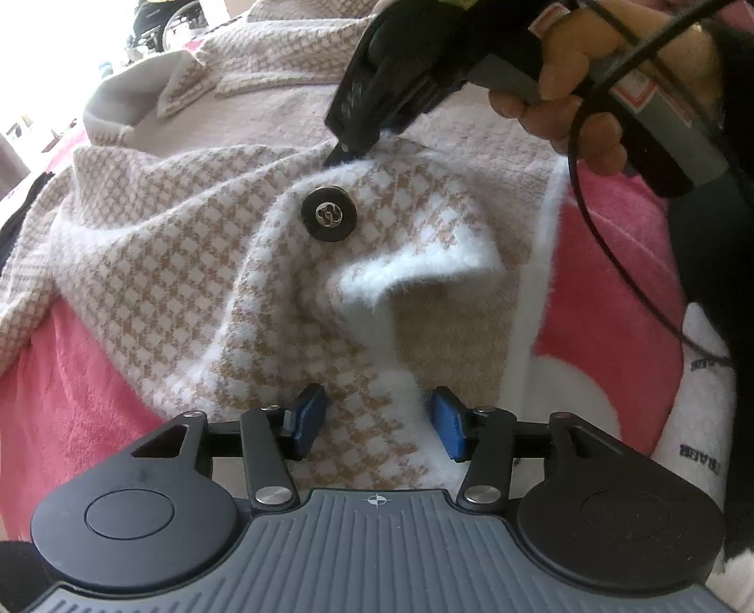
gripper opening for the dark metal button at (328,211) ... 1 in
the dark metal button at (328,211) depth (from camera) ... 6 in
